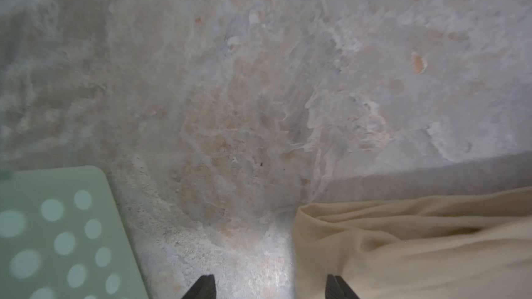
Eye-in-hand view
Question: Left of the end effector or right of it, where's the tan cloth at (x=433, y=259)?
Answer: right

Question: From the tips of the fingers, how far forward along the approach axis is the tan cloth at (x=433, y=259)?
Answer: 0.013 m

